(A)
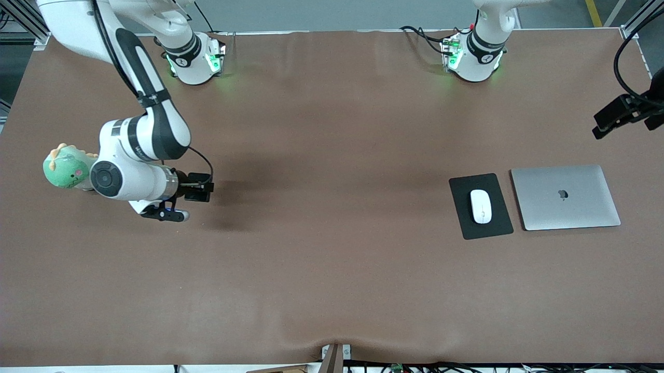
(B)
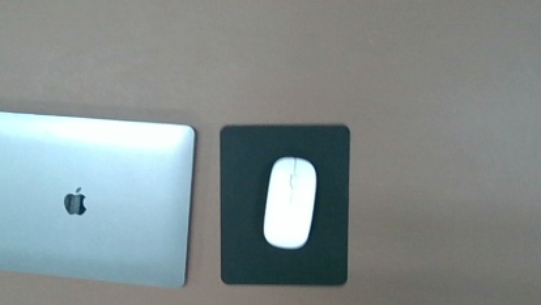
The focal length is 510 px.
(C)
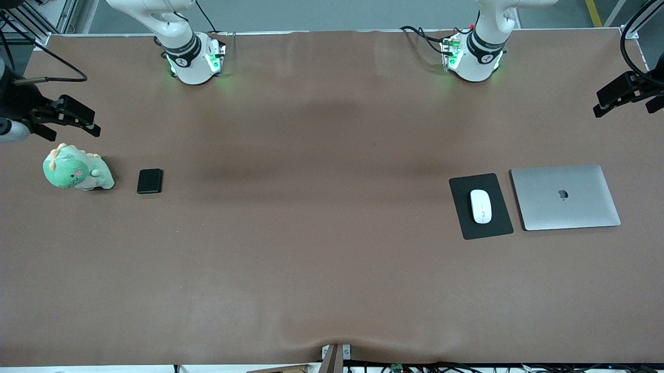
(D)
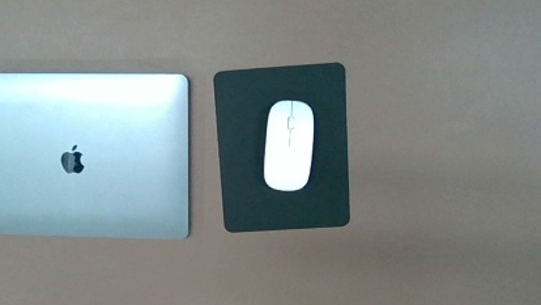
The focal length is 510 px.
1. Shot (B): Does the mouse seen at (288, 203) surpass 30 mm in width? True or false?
true
